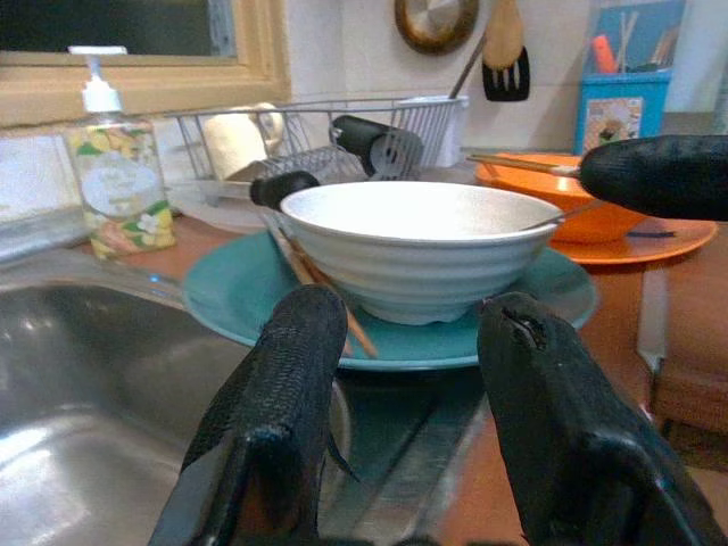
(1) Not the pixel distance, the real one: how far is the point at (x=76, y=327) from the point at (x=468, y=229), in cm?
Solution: around 33.1 centimetres
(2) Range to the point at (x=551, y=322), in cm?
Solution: around 7.9 centimetres
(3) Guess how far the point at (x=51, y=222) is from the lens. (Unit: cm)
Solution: around 47.6 centimetres
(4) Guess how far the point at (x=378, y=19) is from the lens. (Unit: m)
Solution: around 0.830 metres
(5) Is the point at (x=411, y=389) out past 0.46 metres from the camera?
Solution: no
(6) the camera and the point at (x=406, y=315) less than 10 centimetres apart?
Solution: no
